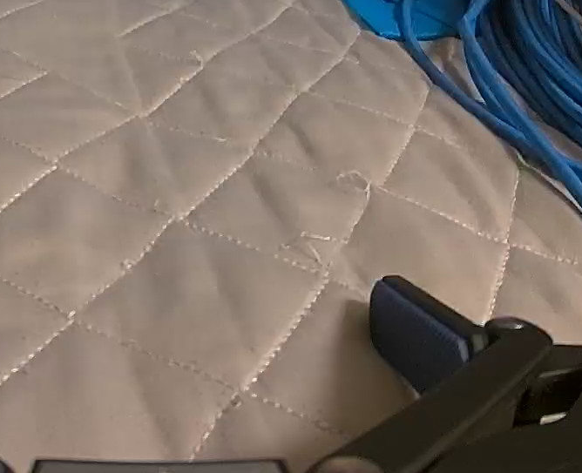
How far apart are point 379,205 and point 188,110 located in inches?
3.16

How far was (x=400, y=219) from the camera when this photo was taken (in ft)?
0.646

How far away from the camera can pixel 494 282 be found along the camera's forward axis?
181 millimetres

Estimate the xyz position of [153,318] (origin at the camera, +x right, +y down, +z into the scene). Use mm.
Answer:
(-32, 20, 153)

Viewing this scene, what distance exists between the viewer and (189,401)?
0.136 metres

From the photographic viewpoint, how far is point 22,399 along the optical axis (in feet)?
0.422

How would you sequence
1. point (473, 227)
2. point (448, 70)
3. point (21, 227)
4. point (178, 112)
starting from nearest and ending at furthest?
point (21, 227)
point (473, 227)
point (178, 112)
point (448, 70)

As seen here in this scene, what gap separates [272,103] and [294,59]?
0.042m

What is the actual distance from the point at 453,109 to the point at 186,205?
12.6cm

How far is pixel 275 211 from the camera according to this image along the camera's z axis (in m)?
0.191

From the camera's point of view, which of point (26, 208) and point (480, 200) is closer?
point (26, 208)

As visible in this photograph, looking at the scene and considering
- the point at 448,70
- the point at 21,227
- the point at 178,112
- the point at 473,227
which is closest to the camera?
the point at 21,227

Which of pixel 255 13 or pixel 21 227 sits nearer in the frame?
pixel 21 227

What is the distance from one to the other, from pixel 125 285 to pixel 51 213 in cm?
3.7

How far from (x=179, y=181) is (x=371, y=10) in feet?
0.588

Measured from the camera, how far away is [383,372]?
0.489 feet

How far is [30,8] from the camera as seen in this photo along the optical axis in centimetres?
26.6

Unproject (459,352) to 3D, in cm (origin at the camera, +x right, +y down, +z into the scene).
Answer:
(2.8, 2.0, 10.4)

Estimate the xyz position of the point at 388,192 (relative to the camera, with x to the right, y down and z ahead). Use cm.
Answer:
(3.1, -1.3, 20.6)

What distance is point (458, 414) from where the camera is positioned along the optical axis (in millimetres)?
75

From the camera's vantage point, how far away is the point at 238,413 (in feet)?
0.445

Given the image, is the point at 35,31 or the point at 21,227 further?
the point at 35,31

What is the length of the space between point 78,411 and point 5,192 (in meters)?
0.083
